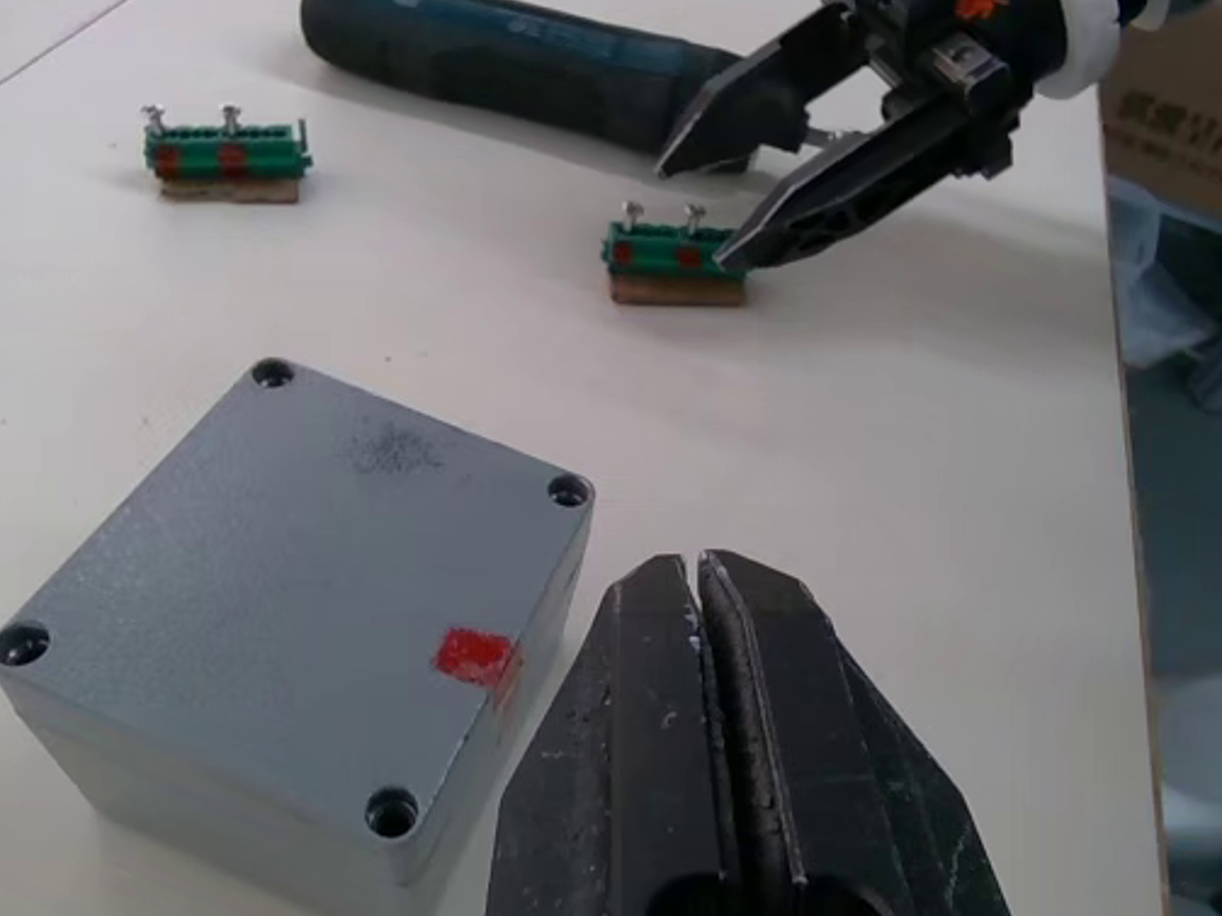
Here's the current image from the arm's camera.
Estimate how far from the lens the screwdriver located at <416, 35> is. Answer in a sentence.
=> The screwdriver located at <416, 35> appears at a camera distance of 0.328 m.
